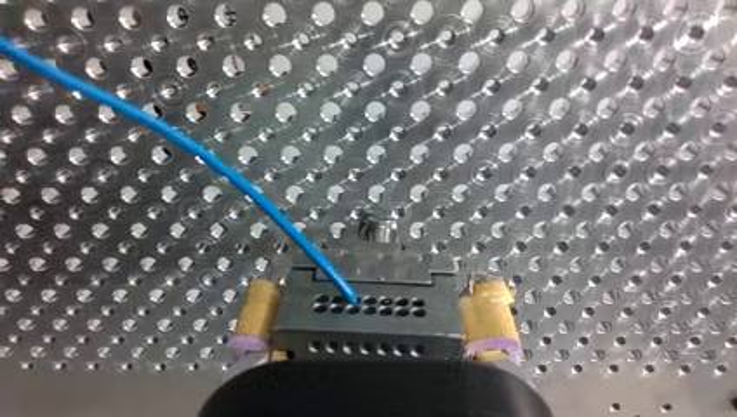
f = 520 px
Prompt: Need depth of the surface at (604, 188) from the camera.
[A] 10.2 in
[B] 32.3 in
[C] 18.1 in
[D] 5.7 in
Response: A

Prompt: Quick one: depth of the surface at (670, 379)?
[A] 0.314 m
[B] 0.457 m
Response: A

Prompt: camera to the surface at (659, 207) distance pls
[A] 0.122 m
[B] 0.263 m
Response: B

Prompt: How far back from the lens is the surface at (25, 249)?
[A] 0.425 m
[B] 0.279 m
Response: B

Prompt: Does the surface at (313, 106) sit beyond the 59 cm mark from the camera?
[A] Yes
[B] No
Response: B

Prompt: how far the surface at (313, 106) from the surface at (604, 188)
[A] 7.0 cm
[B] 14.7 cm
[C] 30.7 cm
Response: B

